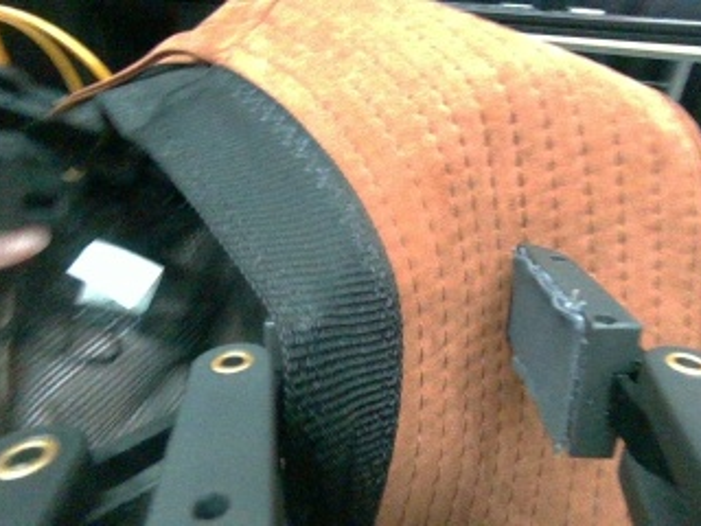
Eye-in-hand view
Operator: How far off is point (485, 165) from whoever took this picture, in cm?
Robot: Somewhere near 10.5 cm.
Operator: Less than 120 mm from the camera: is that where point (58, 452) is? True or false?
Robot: true
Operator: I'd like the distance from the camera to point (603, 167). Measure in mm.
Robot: Depth: 117 mm.
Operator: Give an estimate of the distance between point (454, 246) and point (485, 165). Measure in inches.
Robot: Around 0.8 in.
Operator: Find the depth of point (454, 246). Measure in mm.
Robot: Roughly 99 mm.
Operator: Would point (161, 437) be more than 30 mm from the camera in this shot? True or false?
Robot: true
